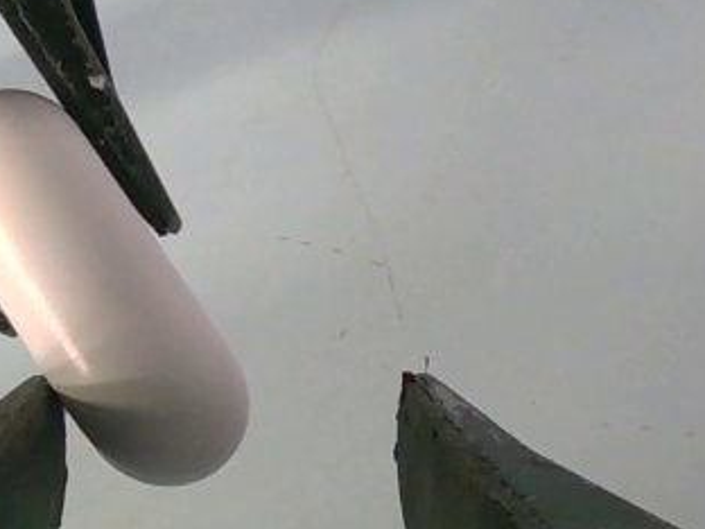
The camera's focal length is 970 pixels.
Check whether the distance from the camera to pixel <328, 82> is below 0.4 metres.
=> No.
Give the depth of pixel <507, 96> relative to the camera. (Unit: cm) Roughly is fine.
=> 46 centimetres.
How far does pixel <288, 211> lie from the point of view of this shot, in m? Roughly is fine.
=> 0.45 metres.
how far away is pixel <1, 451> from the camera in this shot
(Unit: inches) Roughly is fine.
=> 4 inches.
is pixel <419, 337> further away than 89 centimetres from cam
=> No.
